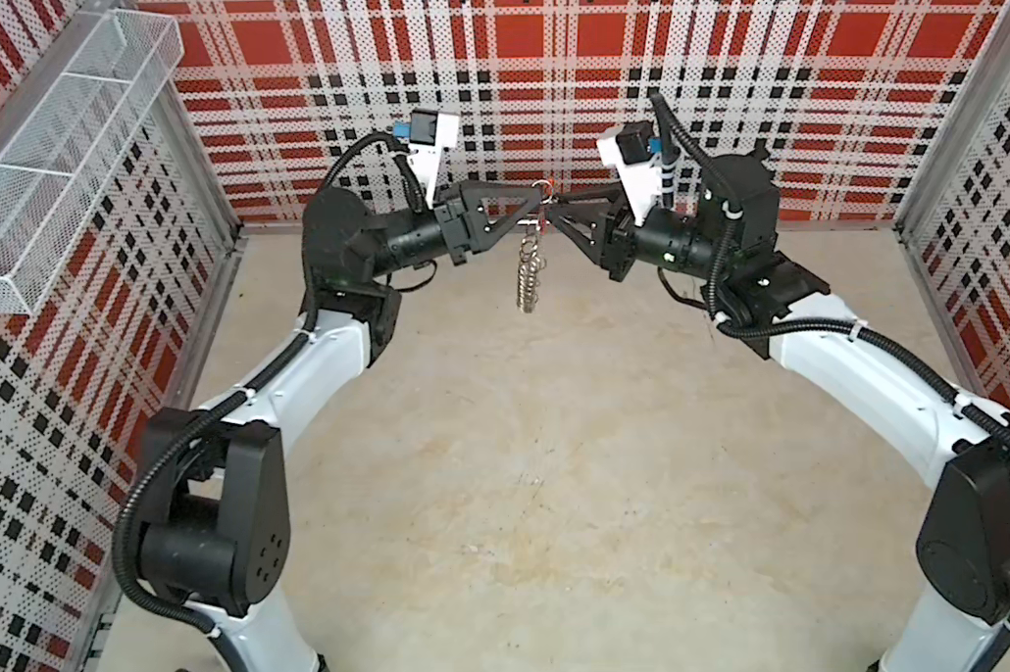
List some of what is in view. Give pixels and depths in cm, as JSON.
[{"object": "white wire mesh basket", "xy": [135, 51], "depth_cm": 93.7}]
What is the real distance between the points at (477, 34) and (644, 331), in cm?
50.2
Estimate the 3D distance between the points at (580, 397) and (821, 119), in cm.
58.9
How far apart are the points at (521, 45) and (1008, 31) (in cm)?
66.6
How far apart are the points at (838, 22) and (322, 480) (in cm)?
94.8
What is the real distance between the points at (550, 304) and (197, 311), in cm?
59.4
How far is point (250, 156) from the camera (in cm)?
118.4
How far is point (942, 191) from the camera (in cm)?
117.9
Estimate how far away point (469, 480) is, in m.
0.942
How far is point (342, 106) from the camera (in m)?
1.114
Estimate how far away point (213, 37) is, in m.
1.012
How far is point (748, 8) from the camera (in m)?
0.992
